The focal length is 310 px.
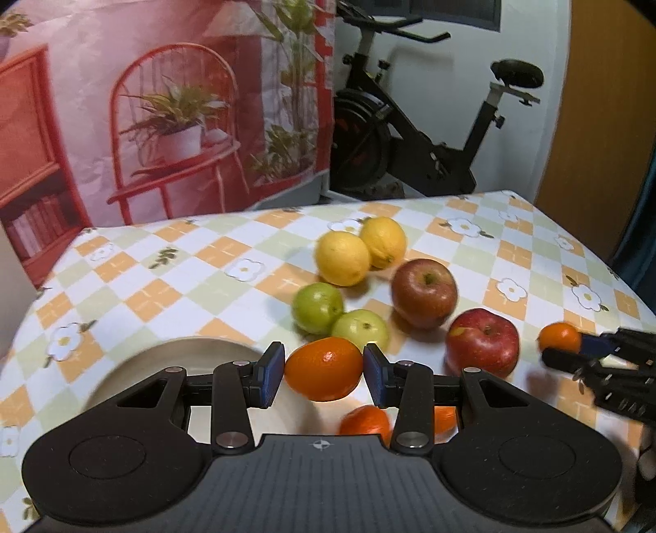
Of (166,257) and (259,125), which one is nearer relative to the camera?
(166,257)

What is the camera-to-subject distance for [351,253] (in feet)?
0.994

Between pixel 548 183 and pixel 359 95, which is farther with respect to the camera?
pixel 359 95

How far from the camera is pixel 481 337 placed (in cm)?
20.8

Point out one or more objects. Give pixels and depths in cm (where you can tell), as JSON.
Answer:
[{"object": "beige plate", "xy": [164, 365]}, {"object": "orange mandarin", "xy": [324, 369], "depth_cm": 14.4}]

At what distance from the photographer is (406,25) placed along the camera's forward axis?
75.4 centimetres

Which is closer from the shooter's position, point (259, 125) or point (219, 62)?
point (219, 62)

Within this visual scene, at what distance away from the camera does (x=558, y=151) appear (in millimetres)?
620

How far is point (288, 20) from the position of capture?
0.787 m

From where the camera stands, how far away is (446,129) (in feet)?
4.241

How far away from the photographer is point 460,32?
3.173 ft

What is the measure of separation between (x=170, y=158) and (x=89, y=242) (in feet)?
1.350

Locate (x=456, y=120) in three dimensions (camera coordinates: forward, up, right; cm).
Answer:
(123.9, 74.6, 63.6)

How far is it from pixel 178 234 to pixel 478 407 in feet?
1.452

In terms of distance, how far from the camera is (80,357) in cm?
24.0

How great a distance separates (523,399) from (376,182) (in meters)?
1.442

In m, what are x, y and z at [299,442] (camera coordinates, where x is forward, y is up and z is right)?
(0.061, -0.036, -0.005)

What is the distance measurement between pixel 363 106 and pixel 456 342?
1257mm
